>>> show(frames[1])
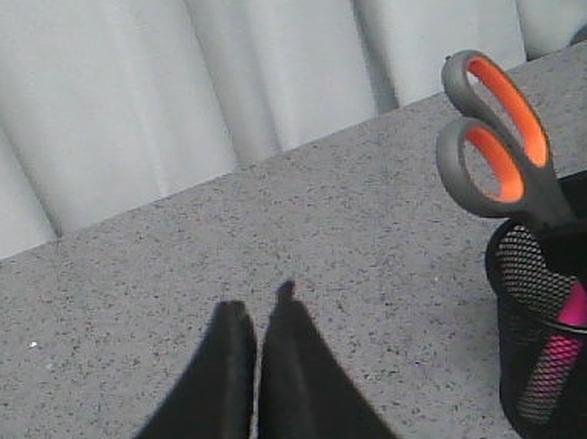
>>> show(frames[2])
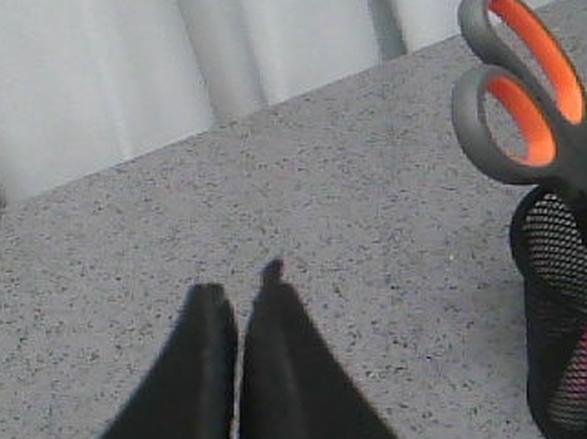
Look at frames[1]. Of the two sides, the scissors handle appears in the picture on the right.
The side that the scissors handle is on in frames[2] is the right.
